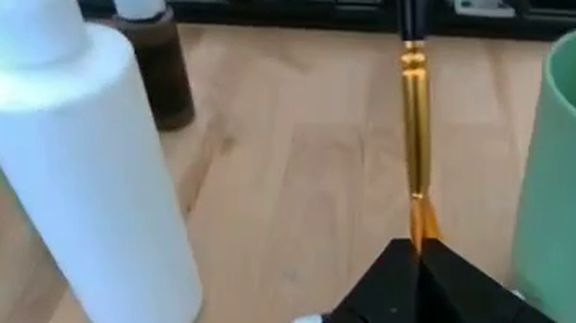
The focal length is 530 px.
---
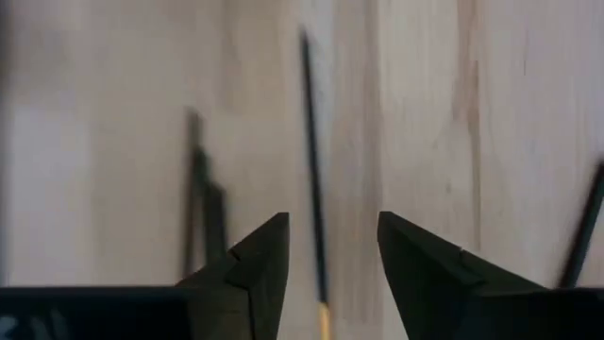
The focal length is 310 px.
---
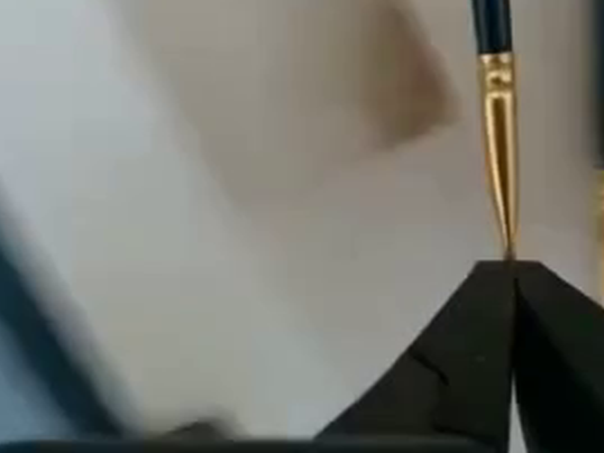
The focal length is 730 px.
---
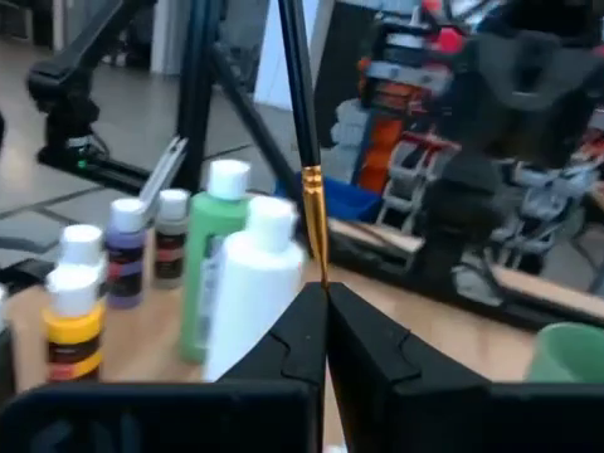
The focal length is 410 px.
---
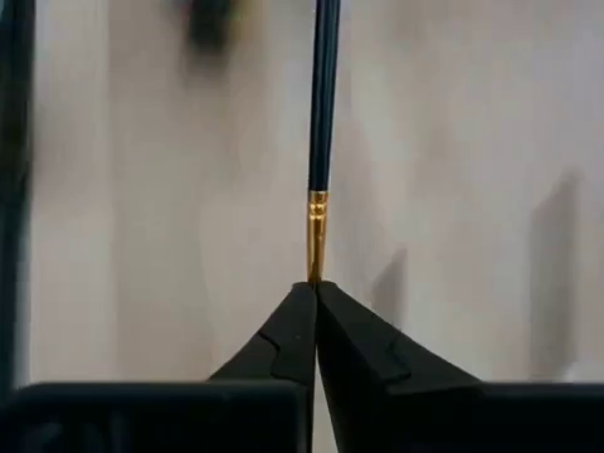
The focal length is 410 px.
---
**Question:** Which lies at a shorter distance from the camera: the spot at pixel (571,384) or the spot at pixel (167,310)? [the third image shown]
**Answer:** spot at pixel (571,384)

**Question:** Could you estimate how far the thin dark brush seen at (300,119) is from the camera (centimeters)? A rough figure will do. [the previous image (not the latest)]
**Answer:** 10

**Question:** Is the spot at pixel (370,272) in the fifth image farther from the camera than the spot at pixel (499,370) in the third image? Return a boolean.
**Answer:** True

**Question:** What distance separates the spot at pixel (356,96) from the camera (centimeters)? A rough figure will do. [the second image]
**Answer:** 15

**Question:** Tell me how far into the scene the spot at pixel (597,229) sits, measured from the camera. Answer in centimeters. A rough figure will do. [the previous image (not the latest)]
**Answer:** 323

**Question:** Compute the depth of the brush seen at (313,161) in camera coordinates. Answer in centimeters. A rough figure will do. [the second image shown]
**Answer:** 15

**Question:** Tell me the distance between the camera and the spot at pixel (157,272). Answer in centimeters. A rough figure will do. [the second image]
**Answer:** 15

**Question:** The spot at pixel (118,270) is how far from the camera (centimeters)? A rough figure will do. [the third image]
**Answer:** 15

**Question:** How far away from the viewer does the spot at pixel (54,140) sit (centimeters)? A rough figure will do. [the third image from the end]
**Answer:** 14

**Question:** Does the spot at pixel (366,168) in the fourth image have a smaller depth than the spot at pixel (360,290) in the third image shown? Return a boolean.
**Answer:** False

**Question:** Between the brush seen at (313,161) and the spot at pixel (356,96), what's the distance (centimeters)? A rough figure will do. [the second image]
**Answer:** 4

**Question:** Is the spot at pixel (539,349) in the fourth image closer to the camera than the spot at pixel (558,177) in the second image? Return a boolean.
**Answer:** False

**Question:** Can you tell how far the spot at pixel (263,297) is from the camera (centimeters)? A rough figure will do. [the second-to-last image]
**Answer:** 23

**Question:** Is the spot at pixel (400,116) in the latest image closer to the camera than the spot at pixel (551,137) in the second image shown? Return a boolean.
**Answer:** False

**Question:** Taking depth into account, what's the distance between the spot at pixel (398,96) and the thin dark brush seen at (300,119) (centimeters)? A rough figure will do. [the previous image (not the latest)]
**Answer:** 20

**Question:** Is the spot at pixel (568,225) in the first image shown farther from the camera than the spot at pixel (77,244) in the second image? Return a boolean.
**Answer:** True

